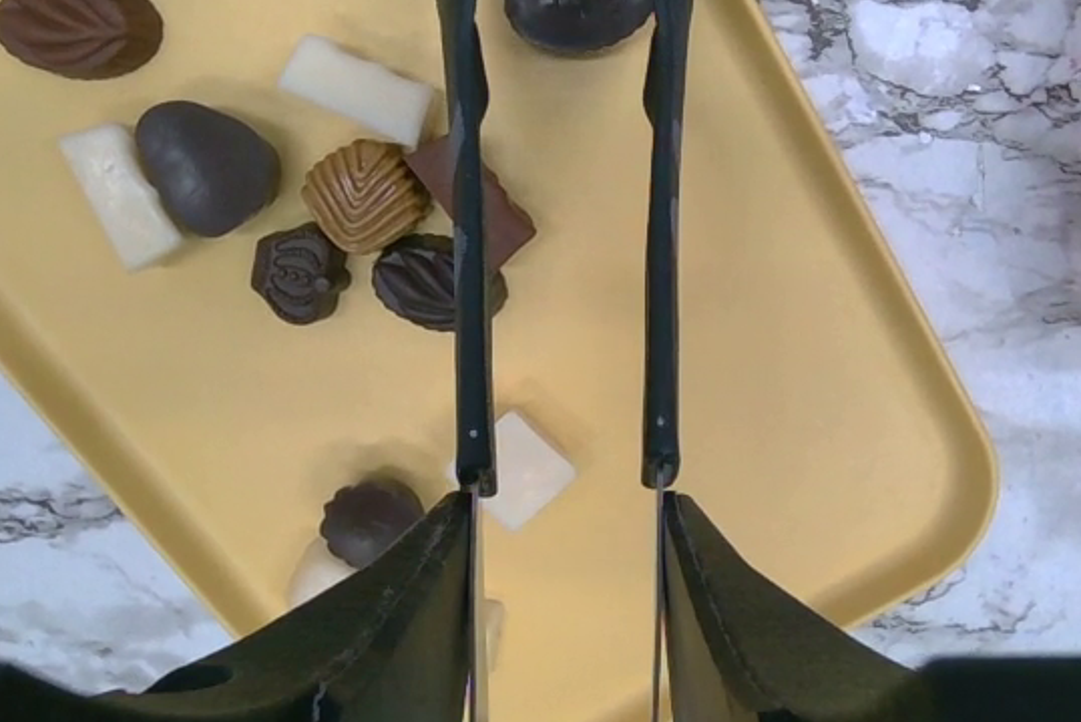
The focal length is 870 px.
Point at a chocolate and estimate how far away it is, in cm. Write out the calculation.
Pixel: (354, 200)
Edges: (318, 224), (409, 168)
Size in the image = √((409 − 318)² + (224 − 168)²) = 107 px
Physical size ≈ 2.7 cm
Depth = focal length × physical size ÷ size in the image = 870 × 2.7 ÷ 107 = 22.0 cm
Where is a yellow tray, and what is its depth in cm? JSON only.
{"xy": [796, 371], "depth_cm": 25.3}
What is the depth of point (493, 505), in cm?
24.6
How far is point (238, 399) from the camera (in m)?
0.252
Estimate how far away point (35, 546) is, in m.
0.267
